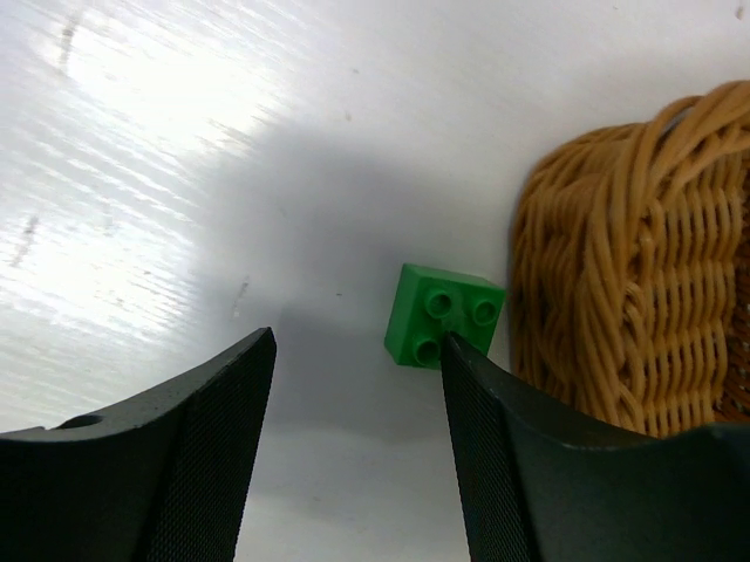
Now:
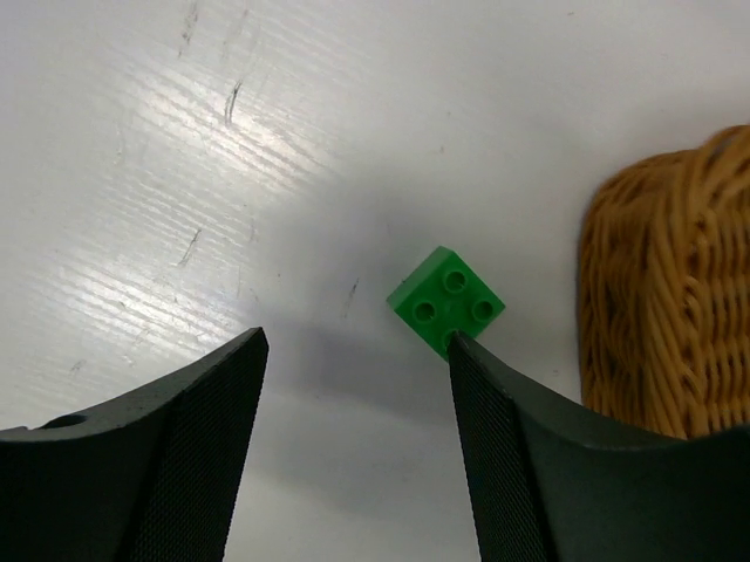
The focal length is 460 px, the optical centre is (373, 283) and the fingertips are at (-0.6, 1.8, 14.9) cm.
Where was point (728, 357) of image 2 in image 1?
[667, 354]
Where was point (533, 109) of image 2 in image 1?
[458, 67]
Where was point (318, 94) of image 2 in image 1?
[188, 38]
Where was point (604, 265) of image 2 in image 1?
[537, 257]
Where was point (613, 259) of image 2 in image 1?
[547, 252]
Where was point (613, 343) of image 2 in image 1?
[546, 348]
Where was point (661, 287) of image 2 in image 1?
[598, 295]
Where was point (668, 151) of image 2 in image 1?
[614, 124]
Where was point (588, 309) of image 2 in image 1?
[521, 307]
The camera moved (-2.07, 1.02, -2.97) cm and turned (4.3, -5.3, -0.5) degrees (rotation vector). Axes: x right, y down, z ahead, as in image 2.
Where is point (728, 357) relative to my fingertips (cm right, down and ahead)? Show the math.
In image 1: (667, 354)
Lens distortion: small
Without the rotation = (667, 354) rotated by (-4.3, 5.3, 0.5) degrees = (735, 399)
Disparity in y = 399 - 357 = 42 px
Pixels from centre = 399 - 283 = 116 px
Depth = (focal length * move down - pixels from centre * move ahead) / disparity = (460 * 1.02 - 116 * (-2.97)) / 42 = (469.2 - (-344.52)) / 42 = 813.72 / 42 = 19.4 cm
Right of the camera ≈ 15.2 cm
Down from the camera ≈ 3.2 cm
From the fingertips = (right, down, depth) - fingertips = (15.2, 3.2, 19.4) - (-0.6, 1.8, 14.9) = (15.8, 1.4, 4.5) cm
Between the fingers? no
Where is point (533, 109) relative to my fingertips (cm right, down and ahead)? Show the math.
In image 1: (458, 67)
Lens distortion: small
Without the rotation = (458, 67) rotated by (-4.3, 5.3, 0.5) degrees = (501, 105)
Disparity in x = 501 - 533 = -32 px
Pixels from centre = 501 - 373 = 128 px
Depth = (focal length * move right - pixels from centre * move ahead) / disparity = (460 * (-2.07) - 128 * (-2.97)) / (-32) = (-952.2 - (-380.16)) / (-32) = -572.04 / (-32) = 17.9 cm
Right of the camera = (x - centre x) * depth / focal length = (533 - 373) * 17.9 / 460 = 6.2 cm
Down from the camera = (y - centre y) * depth / focal length = (109 - 283) * 17.9 / 460 = -6.8 cm
From the fingertips = (right, down, depth) - fingertips = (6.2, -6.8, 17.9) - (-0.6, 1.8, 14.9) = (6.8, -8.6, 3.0) cm
Between the fingers? no
